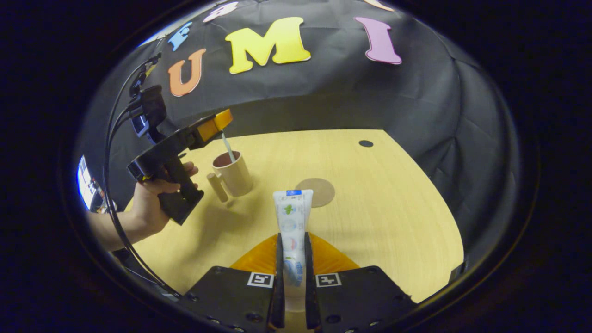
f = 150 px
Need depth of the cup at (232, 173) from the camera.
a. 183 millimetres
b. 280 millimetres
b. 280 millimetres
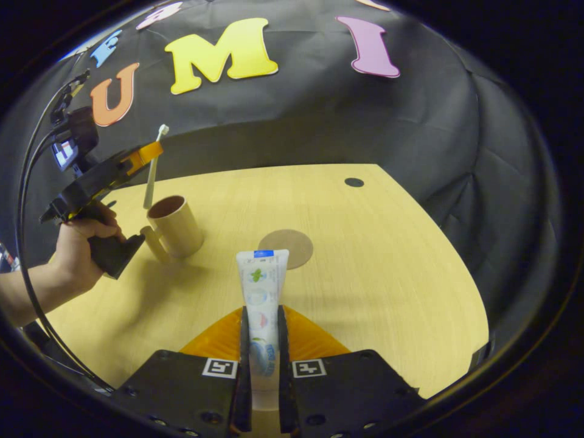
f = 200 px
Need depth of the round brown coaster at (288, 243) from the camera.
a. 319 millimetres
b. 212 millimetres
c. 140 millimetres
a. 319 millimetres
